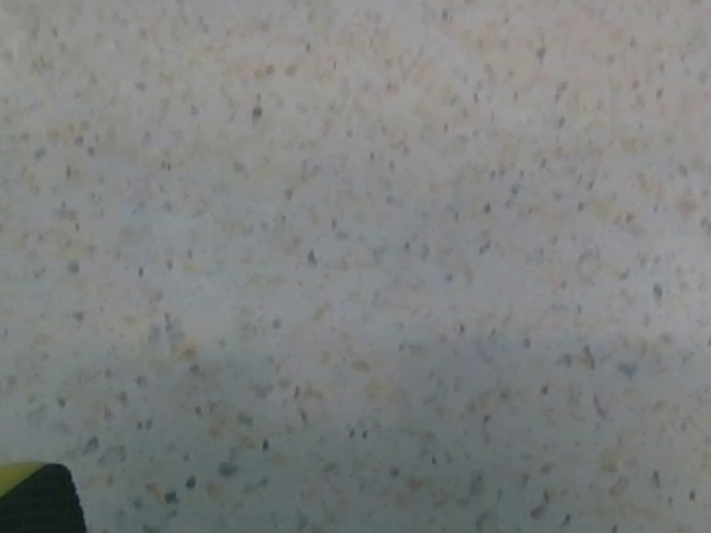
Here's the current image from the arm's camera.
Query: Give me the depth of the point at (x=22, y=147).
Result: ~0.232 m
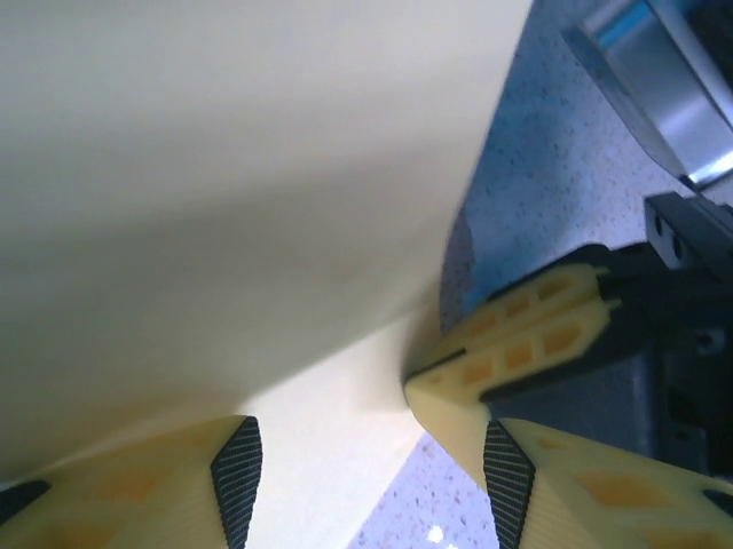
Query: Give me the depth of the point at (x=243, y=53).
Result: ~0.087 m
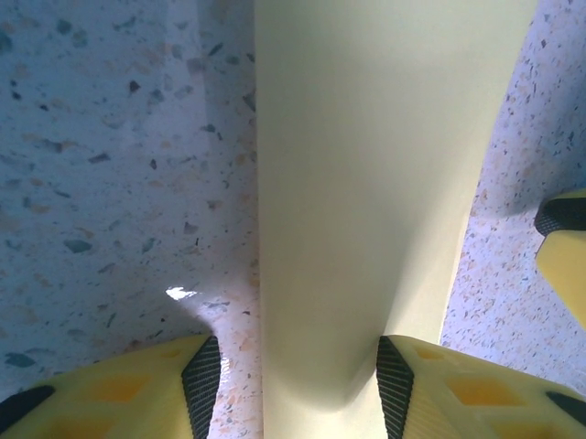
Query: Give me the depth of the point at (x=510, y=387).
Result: ~0.062 m
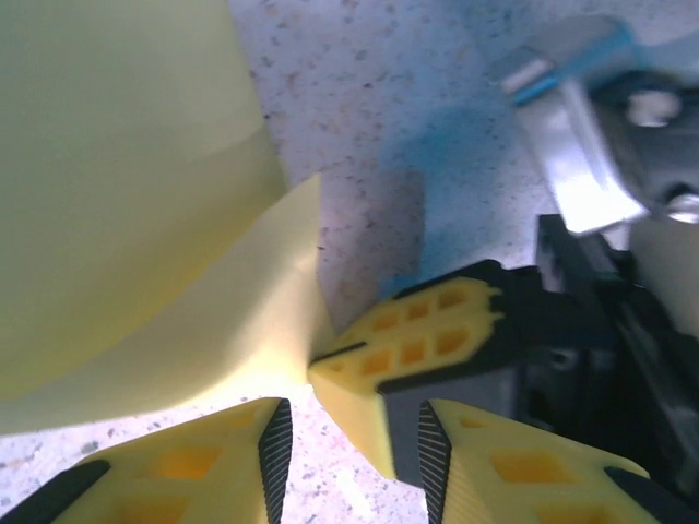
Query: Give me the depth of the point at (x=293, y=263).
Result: ~0.123 m
